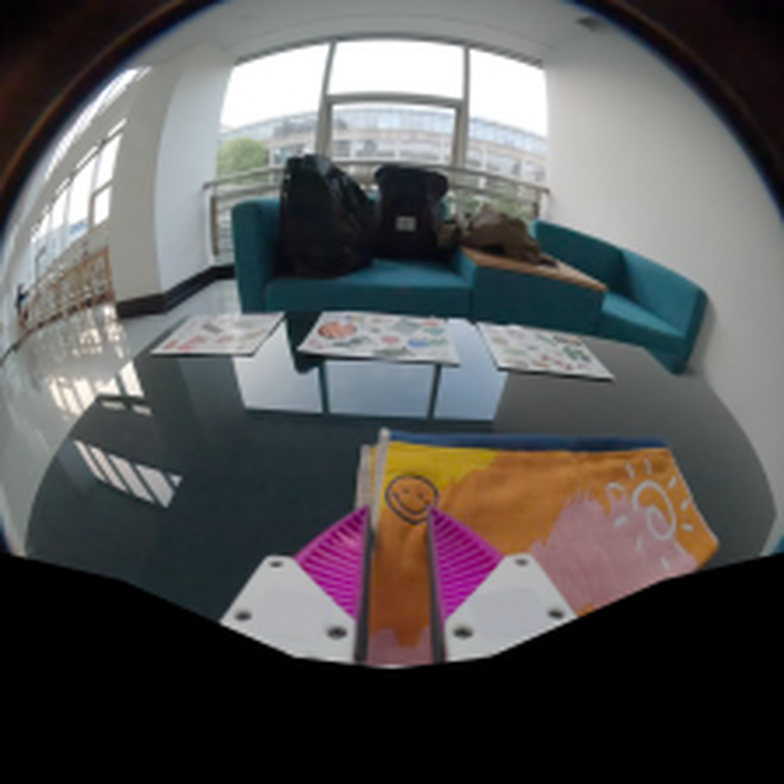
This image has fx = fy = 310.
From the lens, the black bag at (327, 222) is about 747 mm away.
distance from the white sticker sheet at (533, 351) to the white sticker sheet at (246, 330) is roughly 453 mm
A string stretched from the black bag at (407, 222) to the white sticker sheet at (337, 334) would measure 863 mm.
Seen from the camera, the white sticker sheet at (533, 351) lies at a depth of 436 mm.
